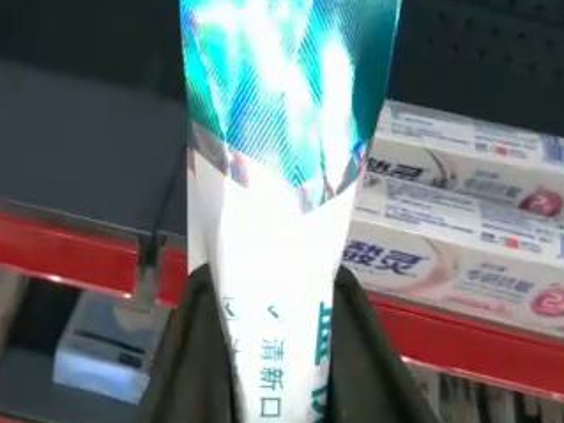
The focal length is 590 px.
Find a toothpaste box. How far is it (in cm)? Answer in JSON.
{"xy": [458, 253], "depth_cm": 33.9}
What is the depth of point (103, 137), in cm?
43.4
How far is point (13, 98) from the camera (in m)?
0.45
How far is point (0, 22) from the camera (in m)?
0.50
